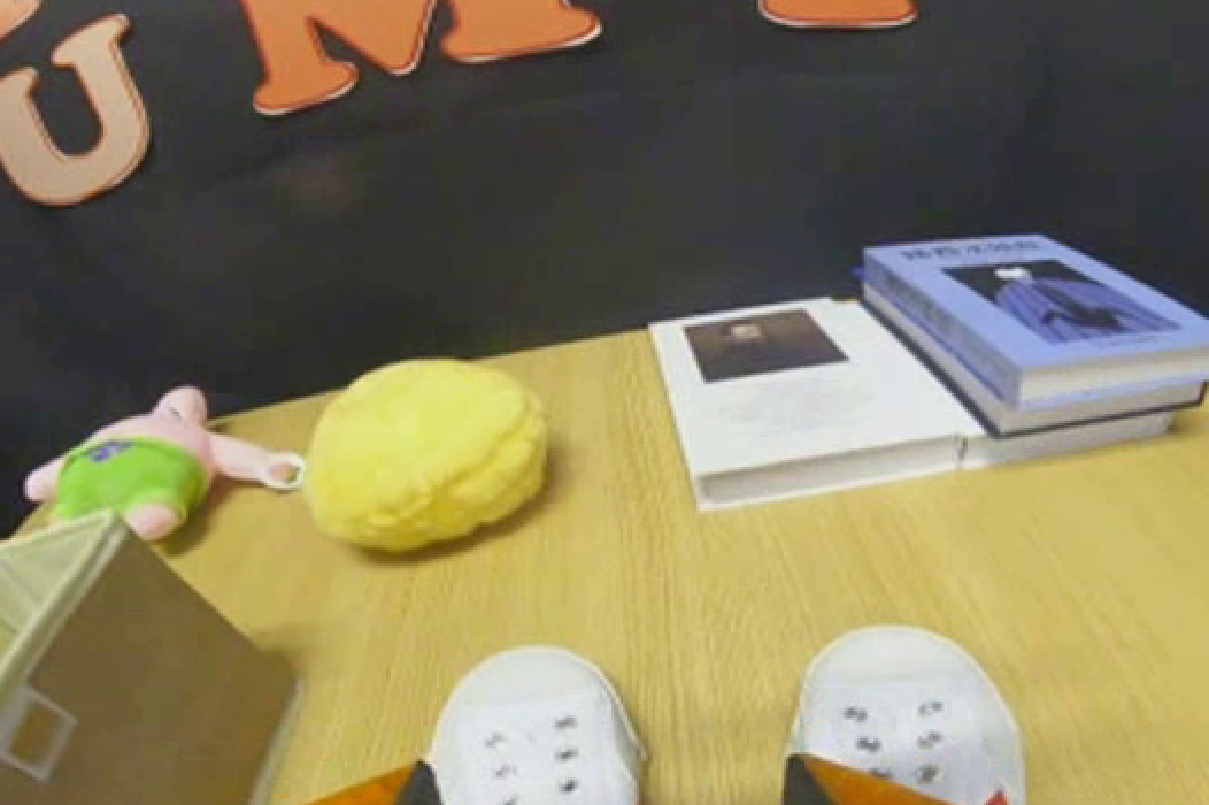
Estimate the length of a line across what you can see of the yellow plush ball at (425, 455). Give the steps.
Actual span ≈ 14.1 cm
Edge pixels: (309, 455), (545, 455)
Span in the image = 545 - 309 = 236 px
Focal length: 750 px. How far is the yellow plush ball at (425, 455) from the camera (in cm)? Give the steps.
Distance = focal length * actual span / span in the image = 750 * 14.1 / 236 = 44.8 cm
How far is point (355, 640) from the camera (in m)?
0.41
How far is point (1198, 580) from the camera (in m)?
0.31
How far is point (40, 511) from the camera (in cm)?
65.5
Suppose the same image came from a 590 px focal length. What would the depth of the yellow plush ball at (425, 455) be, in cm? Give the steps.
Distance = focal length * actual span / span in the image = 590 * 14.1 / 236 = 35.2 cm
